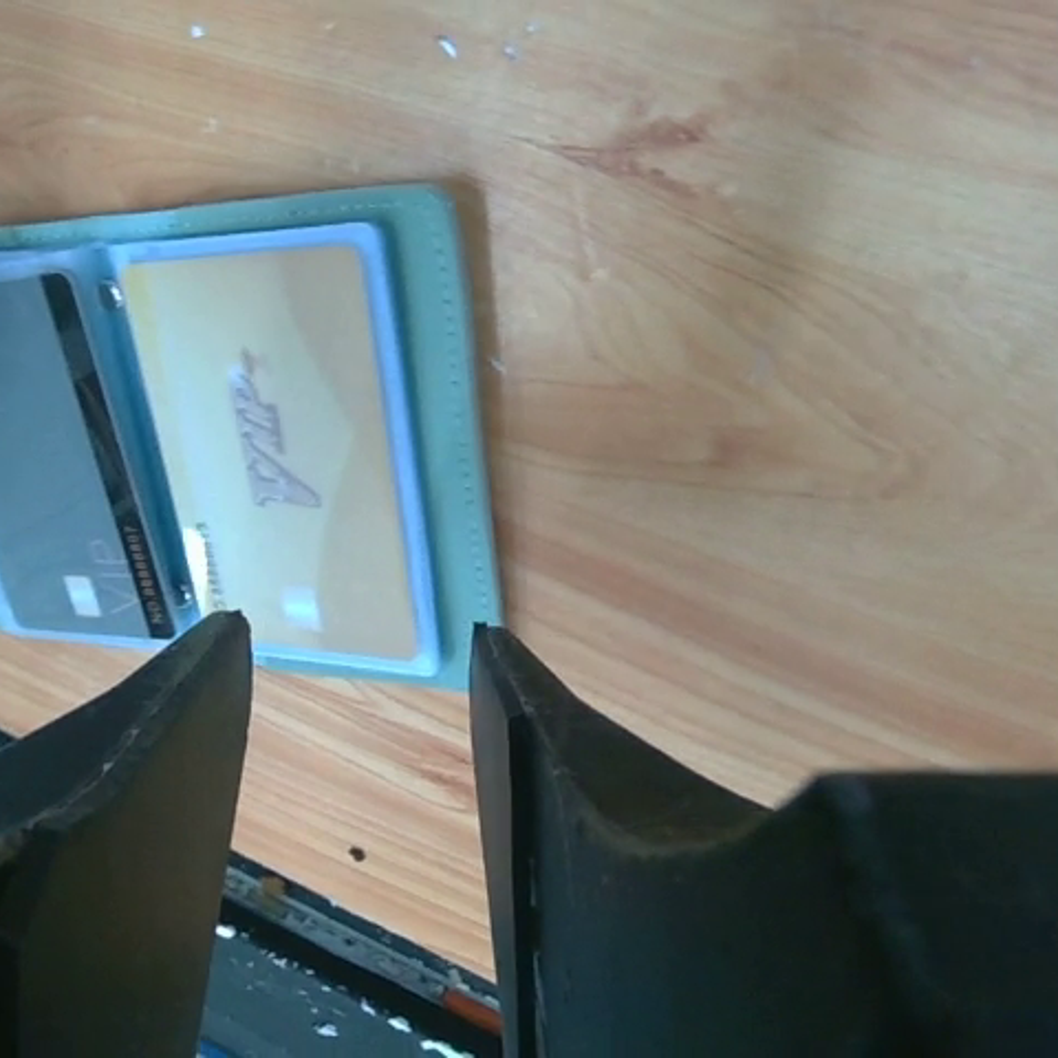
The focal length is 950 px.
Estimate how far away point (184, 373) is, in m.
0.193
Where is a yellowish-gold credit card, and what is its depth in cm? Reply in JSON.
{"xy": [263, 320], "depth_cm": 18.1}
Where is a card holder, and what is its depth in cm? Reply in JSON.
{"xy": [173, 406], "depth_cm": 19.8}
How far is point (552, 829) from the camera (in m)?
0.069
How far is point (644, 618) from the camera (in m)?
0.186
